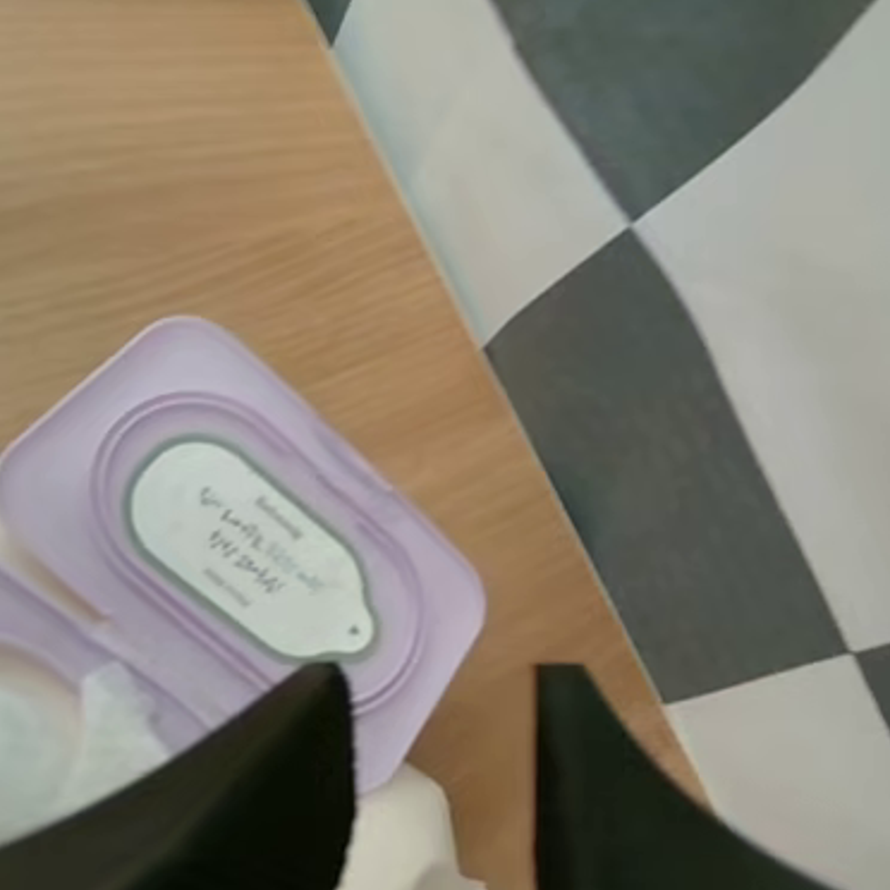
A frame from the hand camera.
1. Grasp planning: width of the lid at column 240, row 546?
Approximately 7.4 cm
2. Give me the longest visible dimension of the lid at column 240, row 546.
Approximately 11.0 cm
